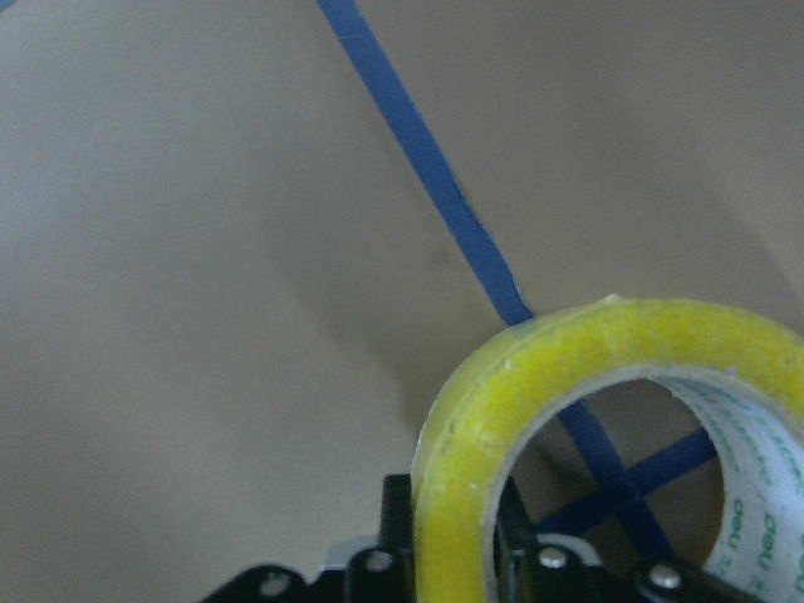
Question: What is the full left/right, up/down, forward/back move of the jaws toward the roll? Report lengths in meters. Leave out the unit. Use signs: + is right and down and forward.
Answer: +0.060, -0.047, -0.024

